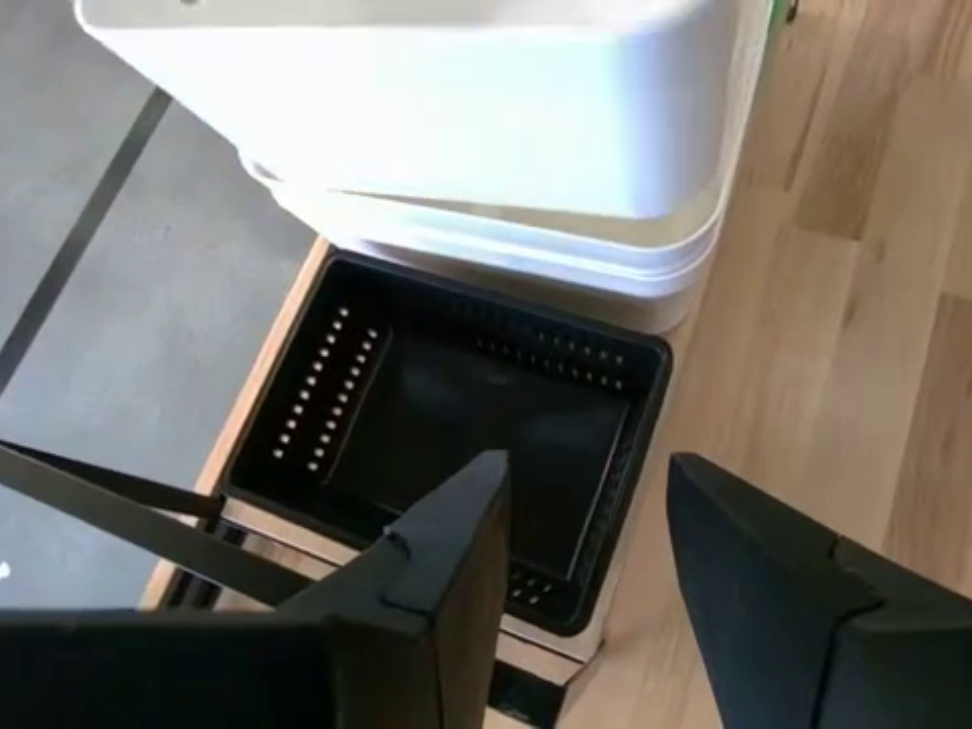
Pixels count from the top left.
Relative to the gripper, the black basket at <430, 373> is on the left.
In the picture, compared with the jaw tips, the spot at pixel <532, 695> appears lower.
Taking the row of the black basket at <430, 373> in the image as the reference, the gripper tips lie below it.
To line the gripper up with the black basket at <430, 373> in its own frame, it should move 7 cm left and 6 cm down.
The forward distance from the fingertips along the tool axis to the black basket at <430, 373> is 21 cm.
